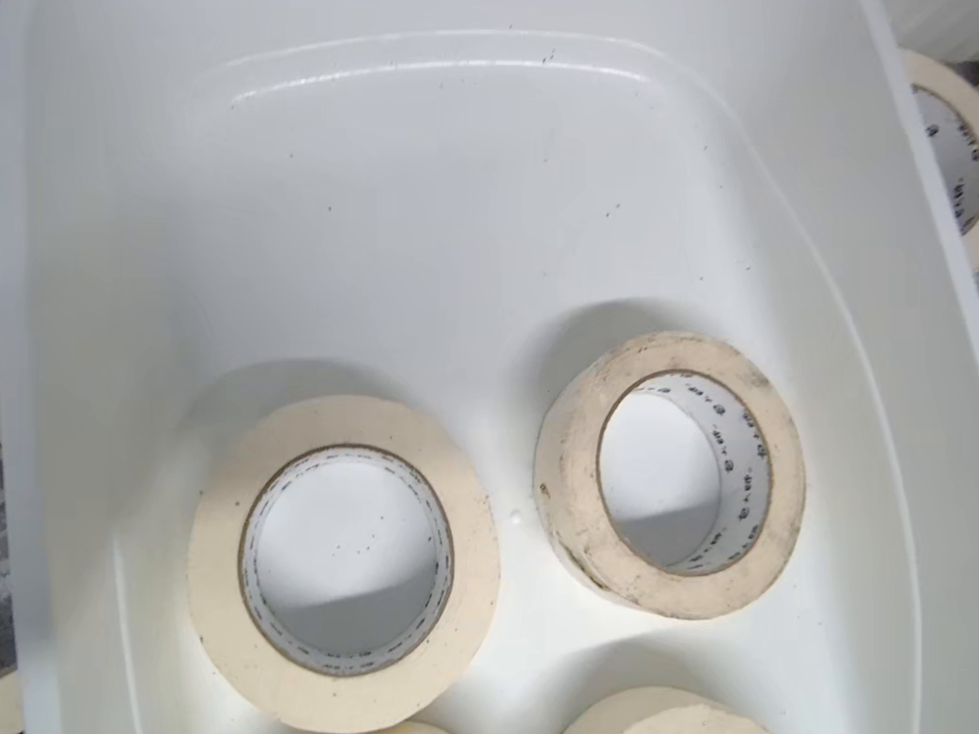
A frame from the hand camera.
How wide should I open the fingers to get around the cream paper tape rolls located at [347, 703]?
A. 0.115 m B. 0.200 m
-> A
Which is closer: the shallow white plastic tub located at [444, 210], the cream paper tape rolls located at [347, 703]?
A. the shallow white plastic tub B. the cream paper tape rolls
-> B
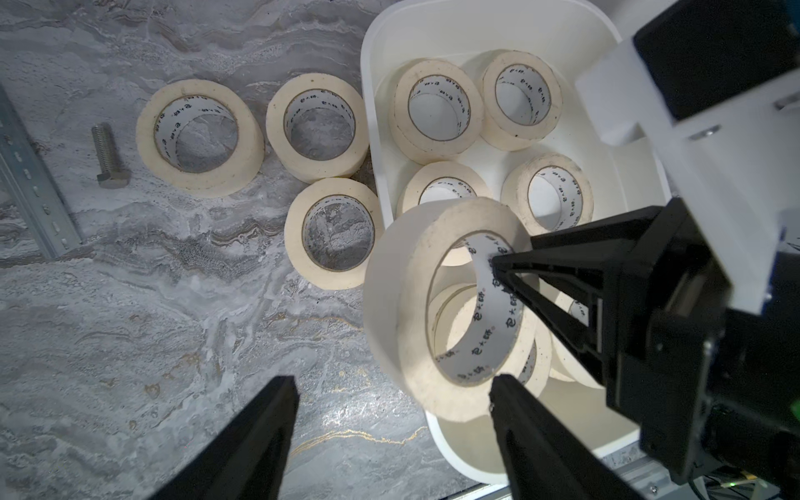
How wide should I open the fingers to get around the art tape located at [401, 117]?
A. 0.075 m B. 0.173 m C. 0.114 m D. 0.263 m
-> C
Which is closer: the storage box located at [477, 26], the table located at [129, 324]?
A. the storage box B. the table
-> B
